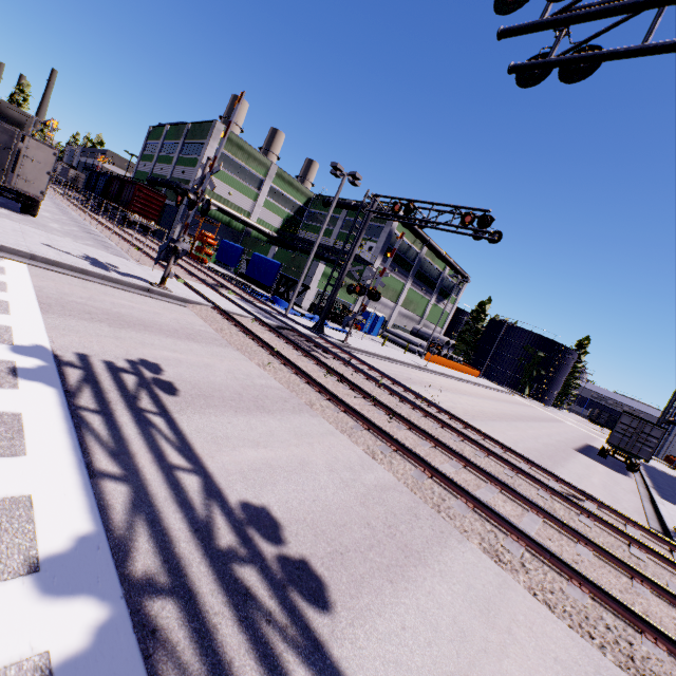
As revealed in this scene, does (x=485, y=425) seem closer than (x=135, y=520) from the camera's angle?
No

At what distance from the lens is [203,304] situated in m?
13.7

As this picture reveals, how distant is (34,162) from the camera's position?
57.5 ft

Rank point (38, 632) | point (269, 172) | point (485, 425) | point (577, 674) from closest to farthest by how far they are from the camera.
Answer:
point (38, 632) → point (577, 674) → point (485, 425) → point (269, 172)

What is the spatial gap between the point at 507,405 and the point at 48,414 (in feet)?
115

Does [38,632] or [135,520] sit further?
[135,520]

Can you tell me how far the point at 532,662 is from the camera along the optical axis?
360 cm

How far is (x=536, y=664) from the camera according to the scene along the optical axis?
360cm

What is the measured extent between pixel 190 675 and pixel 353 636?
1414 millimetres

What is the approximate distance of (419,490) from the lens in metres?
6.33

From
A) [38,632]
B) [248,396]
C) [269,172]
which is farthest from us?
[269,172]

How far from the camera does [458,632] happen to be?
11.7ft

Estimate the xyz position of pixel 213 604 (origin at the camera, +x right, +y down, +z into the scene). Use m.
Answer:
(-1.01, 2.17, 2.76)

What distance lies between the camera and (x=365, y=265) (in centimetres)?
4125

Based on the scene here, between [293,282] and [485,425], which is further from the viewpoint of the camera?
[293,282]

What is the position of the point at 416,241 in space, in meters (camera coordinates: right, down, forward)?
(10.35, -12.72, 44.47)

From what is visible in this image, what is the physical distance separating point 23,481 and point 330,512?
10.9 feet

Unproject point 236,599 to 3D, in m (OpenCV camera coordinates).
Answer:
(-0.87, 2.23, 2.88)

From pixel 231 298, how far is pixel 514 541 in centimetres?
1674

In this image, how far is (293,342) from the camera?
1364 cm

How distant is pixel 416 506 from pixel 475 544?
3.37ft

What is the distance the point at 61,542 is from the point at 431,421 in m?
10.6

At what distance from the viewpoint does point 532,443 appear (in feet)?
57.0
